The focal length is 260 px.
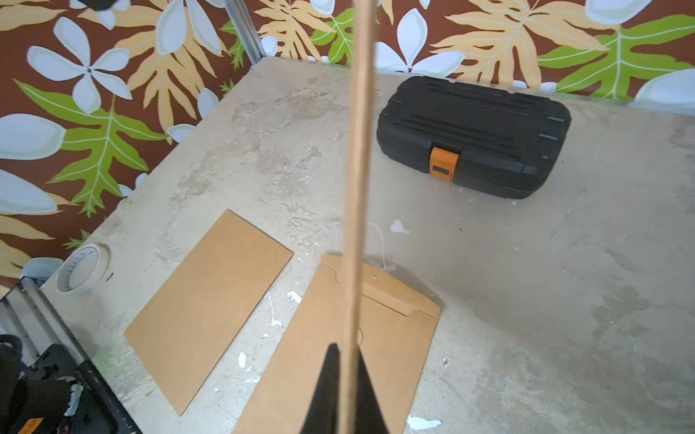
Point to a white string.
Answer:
(380, 240)

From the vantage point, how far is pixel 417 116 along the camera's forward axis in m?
0.402

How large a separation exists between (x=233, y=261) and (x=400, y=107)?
36.1cm

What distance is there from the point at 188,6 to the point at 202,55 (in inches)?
3.78

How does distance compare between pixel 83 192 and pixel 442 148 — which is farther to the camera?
pixel 83 192

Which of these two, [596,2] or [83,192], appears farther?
[83,192]

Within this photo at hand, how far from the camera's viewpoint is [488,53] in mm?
476

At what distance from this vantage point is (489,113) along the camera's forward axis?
37.5 cm

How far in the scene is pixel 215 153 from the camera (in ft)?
1.849

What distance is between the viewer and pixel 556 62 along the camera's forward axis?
433mm

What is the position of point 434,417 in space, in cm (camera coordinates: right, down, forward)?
(9.1, 19.8, 27.8)

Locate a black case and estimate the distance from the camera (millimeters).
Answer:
(471, 134), 364 millimeters

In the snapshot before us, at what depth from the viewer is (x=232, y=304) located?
38.3 cm

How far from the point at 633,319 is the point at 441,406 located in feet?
0.740

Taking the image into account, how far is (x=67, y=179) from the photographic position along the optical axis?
505 millimetres

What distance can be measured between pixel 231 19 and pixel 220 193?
19.89 inches

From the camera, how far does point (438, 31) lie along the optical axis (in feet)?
1.637

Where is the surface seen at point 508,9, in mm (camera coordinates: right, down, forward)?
(260, -314, 416)

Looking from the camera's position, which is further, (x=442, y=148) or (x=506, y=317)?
(x=442, y=148)
